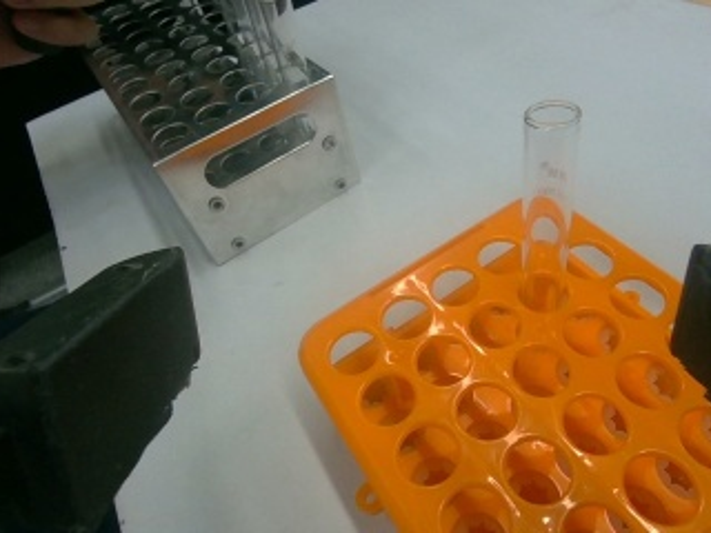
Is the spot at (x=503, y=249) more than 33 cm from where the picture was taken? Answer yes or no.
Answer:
no
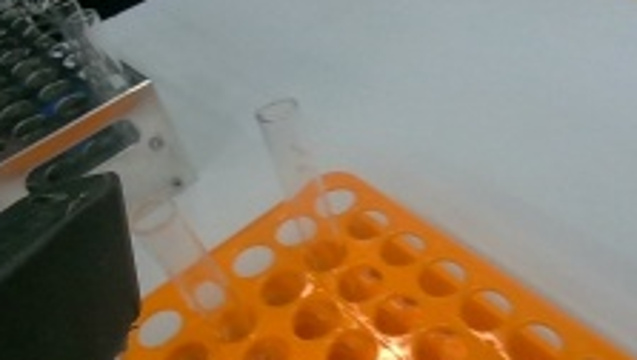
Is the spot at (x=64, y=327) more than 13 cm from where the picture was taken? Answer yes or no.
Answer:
no
